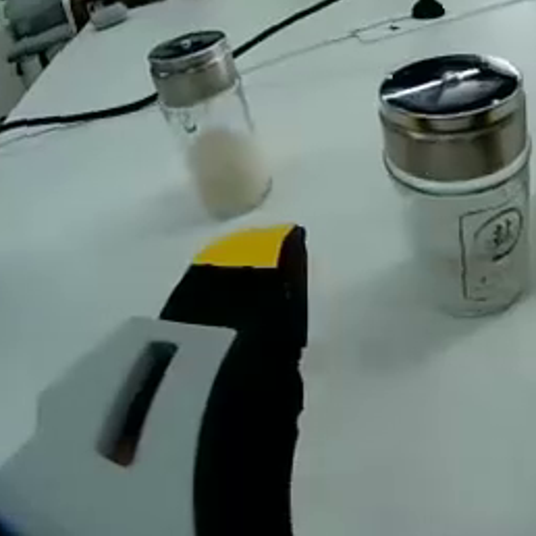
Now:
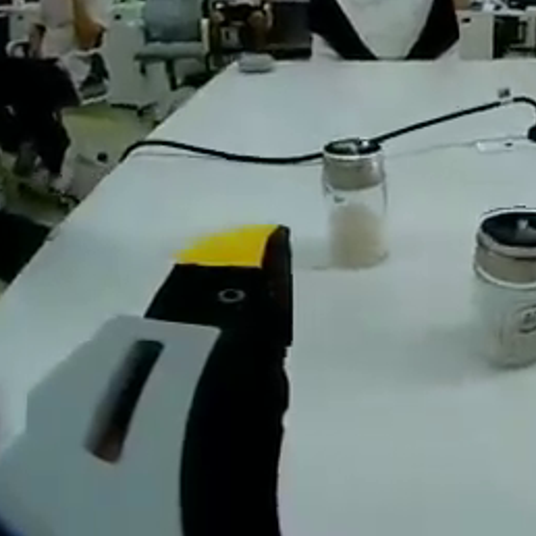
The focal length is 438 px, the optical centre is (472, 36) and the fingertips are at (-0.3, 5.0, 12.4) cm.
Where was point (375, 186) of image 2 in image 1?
[226, 91]
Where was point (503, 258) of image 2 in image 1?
[435, 138]
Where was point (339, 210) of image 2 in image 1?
[196, 143]
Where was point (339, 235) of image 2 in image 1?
[205, 177]
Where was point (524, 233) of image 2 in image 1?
[457, 92]
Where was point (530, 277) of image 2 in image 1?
[486, 165]
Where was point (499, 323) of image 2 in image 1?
[456, 251]
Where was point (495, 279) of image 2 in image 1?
[429, 182]
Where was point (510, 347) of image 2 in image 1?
[478, 284]
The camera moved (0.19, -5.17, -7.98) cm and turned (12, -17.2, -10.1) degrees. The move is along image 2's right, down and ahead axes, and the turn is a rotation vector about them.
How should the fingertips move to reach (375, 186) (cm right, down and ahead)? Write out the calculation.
Match in image 1: (226, 91)
Lens distortion: too large to triangulate
Estimated depth ≈ 27.9 cm
Right of the camera ≈ -6.6 cm
Down from the camera ≈ 10.1 cm
From the fingertips = (right, down, depth) − fingertips = (-6.6, 10.1, 27.9) − (-0.3, 5.0, 12.4) = (-6.3, 5.1, 15.5) cm
Would closing now pinch that exact spot? no
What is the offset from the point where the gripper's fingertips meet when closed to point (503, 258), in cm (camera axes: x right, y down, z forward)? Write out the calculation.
Match in image 1: (435, 138)
Lens distortion: too large to triangulate
Estimated depth ≈ 18.4 cm
Right of the camera ≈ 1.4 cm
Down from the camera ≈ 10.3 cm
From the fingertips = (right, down, depth) − fingertips = (1.4, 10.3, 18.4) − (-0.3, 5.0, 12.4) = (1.7, 5.3, 6.0) cm
Would closing now pinch that exact spot? no
